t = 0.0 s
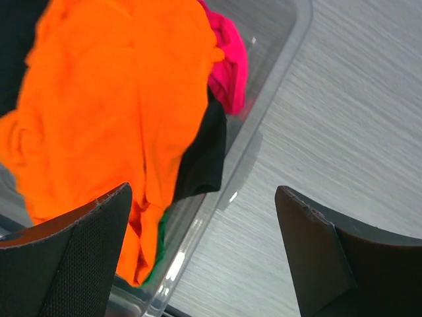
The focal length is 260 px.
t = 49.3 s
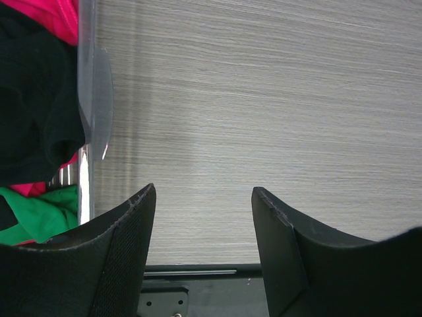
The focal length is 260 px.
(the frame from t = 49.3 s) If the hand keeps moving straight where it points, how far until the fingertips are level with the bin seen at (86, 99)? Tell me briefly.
9 cm.
